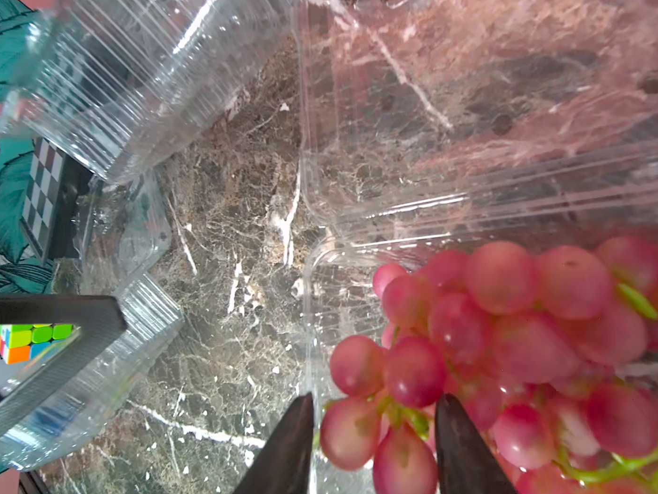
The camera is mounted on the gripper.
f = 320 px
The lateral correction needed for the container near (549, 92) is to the right.
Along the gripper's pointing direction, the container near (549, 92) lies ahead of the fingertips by 9.3 centimeters.
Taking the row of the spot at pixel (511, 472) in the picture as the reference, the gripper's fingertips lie above it.
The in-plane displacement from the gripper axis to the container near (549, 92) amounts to 8.0 centimeters right and 7.5 centimeters up.
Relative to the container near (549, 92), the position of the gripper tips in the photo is lower.
